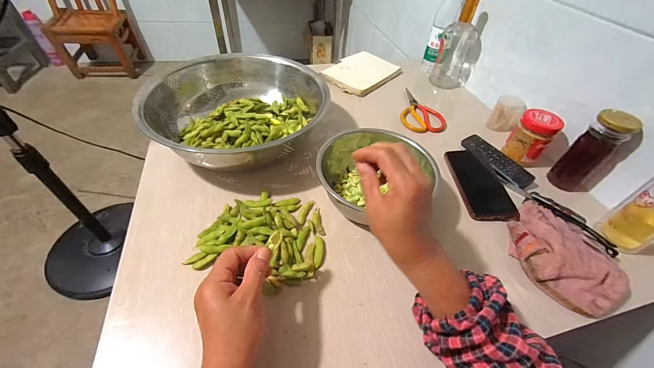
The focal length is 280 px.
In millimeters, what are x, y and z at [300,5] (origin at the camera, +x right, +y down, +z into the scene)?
(-195, -1322, 2073)

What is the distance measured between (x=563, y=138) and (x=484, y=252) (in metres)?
0.33

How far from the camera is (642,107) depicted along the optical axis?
17.68 inches

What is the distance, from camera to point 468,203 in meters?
0.49

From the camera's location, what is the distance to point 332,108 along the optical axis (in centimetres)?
66.8

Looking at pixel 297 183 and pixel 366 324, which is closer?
pixel 366 324

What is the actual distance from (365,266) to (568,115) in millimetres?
530

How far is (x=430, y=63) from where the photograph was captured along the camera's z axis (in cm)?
82.5

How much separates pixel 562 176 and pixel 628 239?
0.14 metres

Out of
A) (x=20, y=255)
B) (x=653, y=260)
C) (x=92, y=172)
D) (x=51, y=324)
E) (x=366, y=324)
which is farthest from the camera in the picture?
(x=92, y=172)

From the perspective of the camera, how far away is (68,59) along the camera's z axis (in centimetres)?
178.7

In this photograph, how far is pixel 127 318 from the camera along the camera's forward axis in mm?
330

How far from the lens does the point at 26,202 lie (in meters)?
1.17

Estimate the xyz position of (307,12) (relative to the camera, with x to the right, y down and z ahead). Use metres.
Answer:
(-0.149, -1.288, 2.099)

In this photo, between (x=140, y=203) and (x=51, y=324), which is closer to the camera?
(x=140, y=203)

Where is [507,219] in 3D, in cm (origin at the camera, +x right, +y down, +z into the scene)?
(30.6, 6.1, 47.3)

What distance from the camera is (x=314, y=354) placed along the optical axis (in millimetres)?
322

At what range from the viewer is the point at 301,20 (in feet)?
7.00

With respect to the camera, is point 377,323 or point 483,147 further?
point 483,147

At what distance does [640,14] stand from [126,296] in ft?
2.83

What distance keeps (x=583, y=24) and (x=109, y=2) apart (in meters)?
2.52

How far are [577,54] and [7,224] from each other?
1.83 m

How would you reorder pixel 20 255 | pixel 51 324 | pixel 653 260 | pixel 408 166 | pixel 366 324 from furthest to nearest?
1. pixel 20 255
2. pixel 51 324
3. pixel 653 260
4. pixel 366 324
5. pixel 408 166
